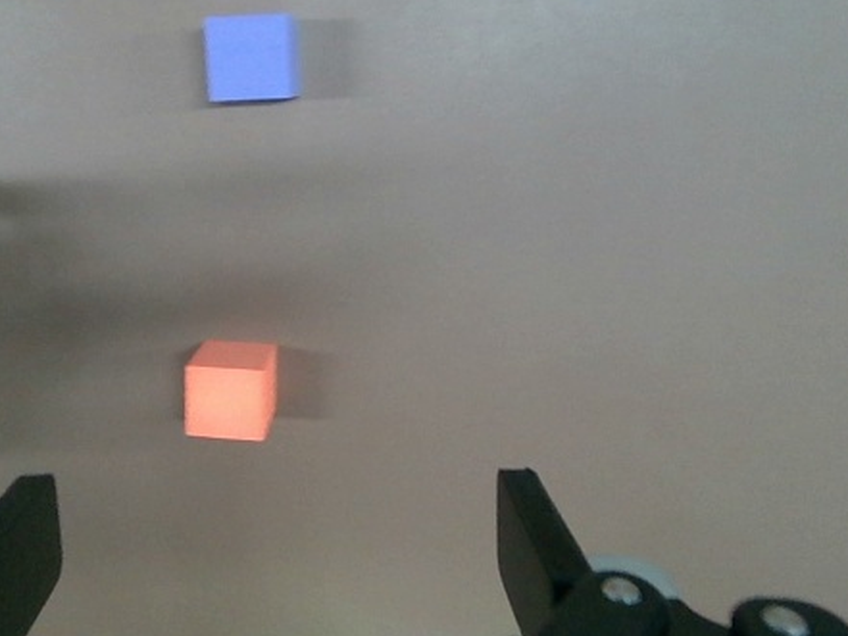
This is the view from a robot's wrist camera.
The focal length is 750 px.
**Question:** Would it be wrong to say the blue block at pixel column 252, row 47 is in the right half of the picture?
**Answer:** yes

**Question:** With x growing to the right, is centre_x minus the orange block at pixel column 231, row 373's x less than zero?
**Answer:** no

**Question:** Poking the blue block at pixel column 252, row 47 so it moves toward the image's vertical centre line: right or left side?
**Answer:** left

